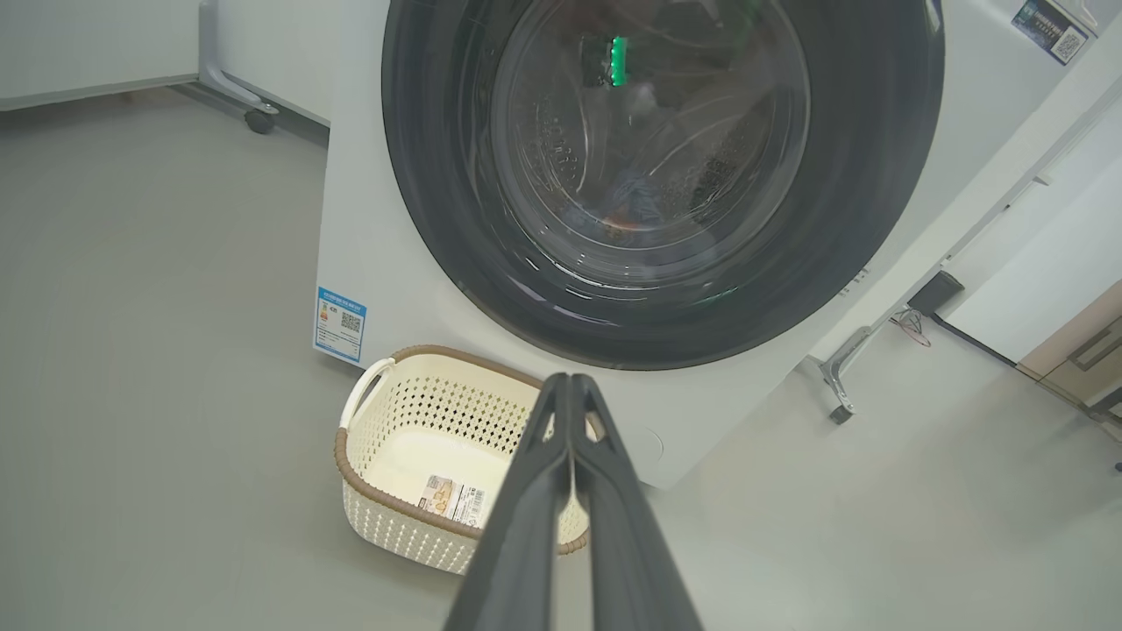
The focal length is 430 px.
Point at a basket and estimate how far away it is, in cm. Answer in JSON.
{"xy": [426, 436], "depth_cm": 60.0}
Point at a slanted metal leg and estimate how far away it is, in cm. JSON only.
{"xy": [831, 366], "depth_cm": 124.4}
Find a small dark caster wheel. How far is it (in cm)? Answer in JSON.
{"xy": [259, 121], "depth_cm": 92.7}
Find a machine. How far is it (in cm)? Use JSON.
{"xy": [636, 173], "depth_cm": 47.2}
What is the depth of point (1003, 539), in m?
1.093
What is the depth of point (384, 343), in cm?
58.7
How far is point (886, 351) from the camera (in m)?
1.882
